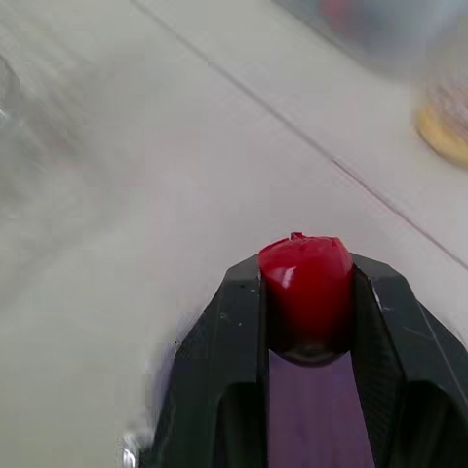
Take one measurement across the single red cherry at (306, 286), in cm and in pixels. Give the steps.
Actual size ≈ 2.9 cm
Edge pixels: (306, 236), (306, 366)
Size in pixels = 366 − 236 = 130 px
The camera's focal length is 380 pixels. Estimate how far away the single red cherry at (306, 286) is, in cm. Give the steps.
Distance = focal length × actual size / size in pixels = 380 × 2.9 / 130 = 8.5 cm
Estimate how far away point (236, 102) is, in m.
0.323
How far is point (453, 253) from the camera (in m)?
0.278
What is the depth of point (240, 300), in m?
0.070
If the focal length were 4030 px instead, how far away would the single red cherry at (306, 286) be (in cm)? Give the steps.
Distance = focal length × actual size / size in pixels = 4030 × 2.9 / 130 = 89.9 cm
